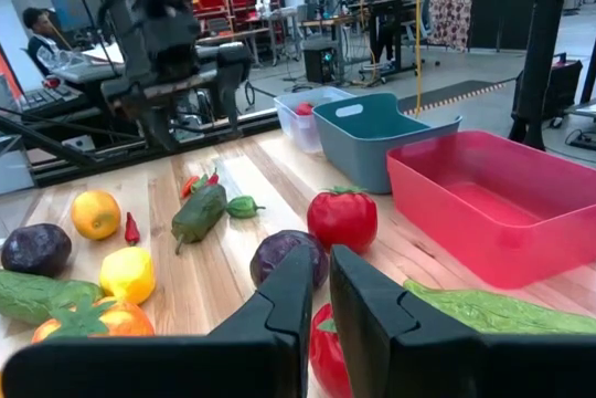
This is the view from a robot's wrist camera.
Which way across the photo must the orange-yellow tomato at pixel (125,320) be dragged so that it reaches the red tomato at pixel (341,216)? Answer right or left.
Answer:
right
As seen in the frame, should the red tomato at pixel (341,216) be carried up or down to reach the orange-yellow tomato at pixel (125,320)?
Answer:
down
